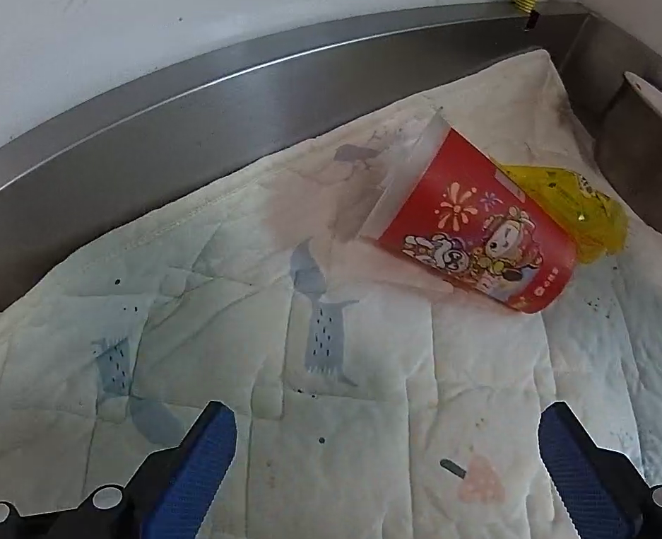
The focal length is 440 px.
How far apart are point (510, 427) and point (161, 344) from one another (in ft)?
0.620

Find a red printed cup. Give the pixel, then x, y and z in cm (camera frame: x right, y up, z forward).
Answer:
(472,233), at (7.2, 1.9, 21.4)

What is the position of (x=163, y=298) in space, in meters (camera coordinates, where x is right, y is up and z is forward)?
(-0.088, -0.014, 0.216)

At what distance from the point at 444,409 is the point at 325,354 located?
0.069 meters

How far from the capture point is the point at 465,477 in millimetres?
191

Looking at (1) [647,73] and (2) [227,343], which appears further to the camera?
(1) [647,73]

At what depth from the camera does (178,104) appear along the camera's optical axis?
0.160 m

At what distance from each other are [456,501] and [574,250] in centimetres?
15.5

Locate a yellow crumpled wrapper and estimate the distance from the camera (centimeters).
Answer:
(578,205), 25.7 centimeters

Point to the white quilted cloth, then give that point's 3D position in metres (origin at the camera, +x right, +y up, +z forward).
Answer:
[347, 470], at (0.006, -0.093, 0.189)

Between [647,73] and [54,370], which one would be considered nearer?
[54,370]

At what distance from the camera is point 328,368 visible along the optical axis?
218 millimetres

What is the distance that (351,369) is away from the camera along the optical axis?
0.219 m

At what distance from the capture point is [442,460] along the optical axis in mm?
196

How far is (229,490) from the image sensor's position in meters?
0.176

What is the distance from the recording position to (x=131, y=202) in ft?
0.570

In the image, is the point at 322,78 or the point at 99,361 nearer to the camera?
the point at 99,361

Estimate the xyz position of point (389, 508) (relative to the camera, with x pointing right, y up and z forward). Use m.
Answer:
(0.025, -0.111, 0.180)

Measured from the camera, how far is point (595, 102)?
460 millimetres

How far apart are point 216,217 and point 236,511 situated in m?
0.140
